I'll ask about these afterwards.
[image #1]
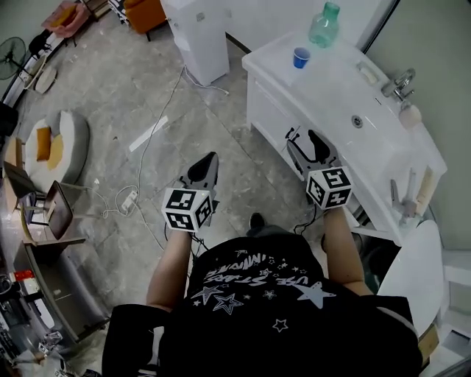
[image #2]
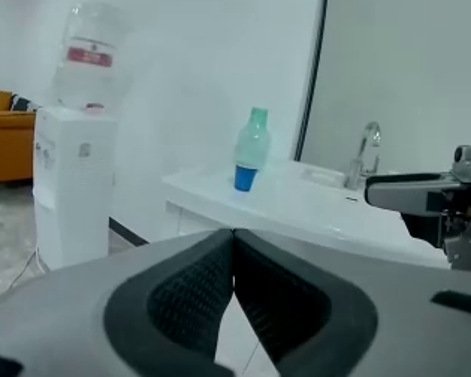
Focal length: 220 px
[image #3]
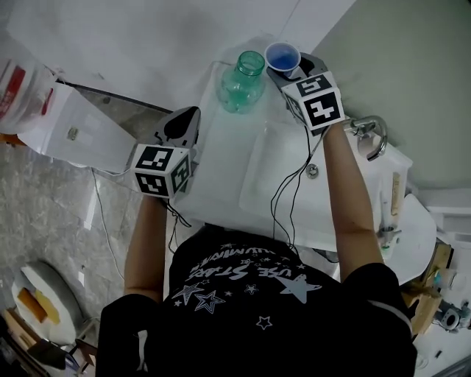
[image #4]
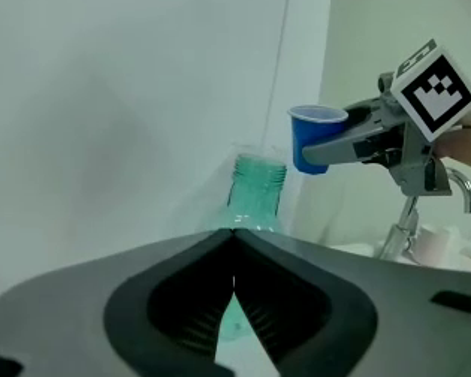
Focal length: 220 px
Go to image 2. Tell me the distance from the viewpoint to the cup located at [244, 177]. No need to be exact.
Somewhere near 25 inches.
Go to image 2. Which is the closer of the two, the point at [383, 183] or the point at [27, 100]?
It looks like the point at [383, 183] is nearer.
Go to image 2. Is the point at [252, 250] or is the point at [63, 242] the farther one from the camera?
The point at [63, 242] is further.
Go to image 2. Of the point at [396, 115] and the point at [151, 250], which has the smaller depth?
The point at [151, 250], it seems.
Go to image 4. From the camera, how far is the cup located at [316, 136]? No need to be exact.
10 inches, roughly.
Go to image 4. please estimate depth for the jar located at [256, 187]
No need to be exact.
The camera is 10 inches from the jar located at [256, 187].
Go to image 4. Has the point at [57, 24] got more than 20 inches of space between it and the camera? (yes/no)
No
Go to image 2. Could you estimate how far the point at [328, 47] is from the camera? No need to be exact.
Approximately 33 inches.
